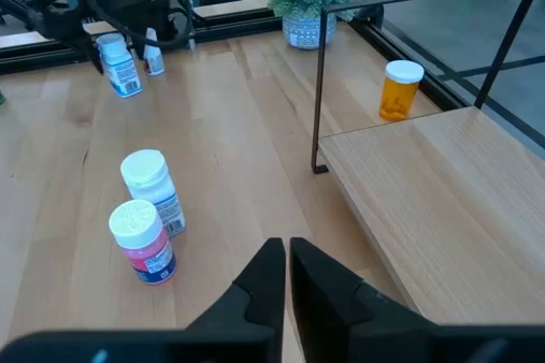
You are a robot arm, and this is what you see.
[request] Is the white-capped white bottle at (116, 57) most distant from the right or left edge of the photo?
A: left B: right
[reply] B
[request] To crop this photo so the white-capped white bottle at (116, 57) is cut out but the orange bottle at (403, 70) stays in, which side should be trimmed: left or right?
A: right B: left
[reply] B
